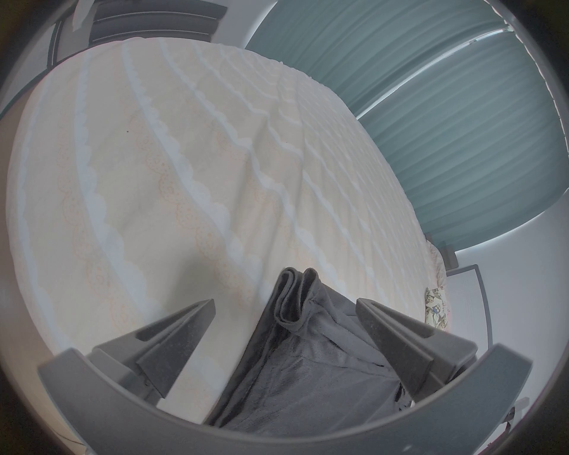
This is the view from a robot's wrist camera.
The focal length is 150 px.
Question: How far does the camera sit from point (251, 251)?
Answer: The camera is 131 mm from point (251, 251).

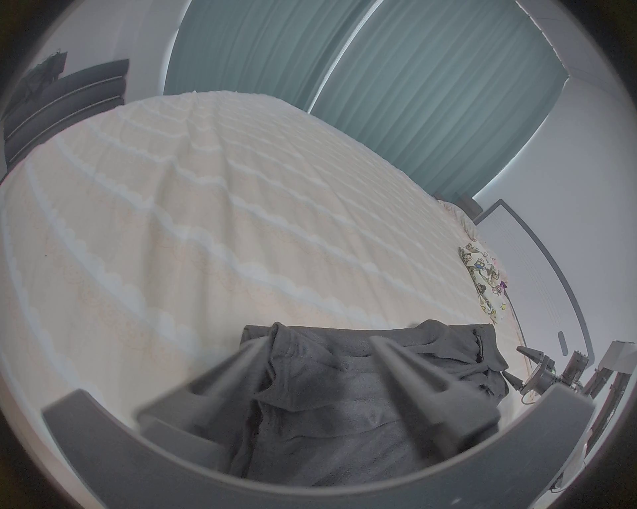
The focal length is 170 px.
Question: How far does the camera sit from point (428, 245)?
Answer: The camera is 430 mm from point (428, 245).

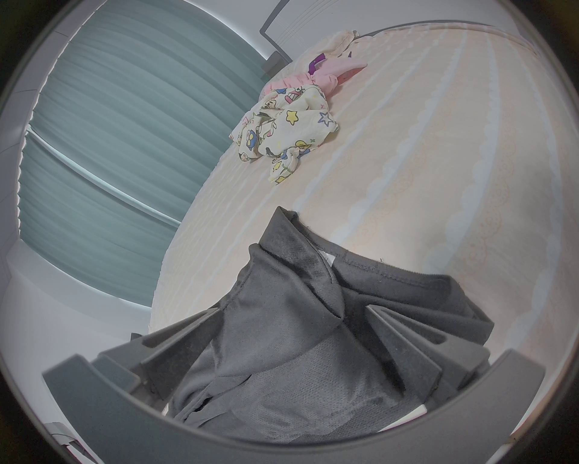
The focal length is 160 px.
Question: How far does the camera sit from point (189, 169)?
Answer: The camera is 1265 mm from point (189, 169).

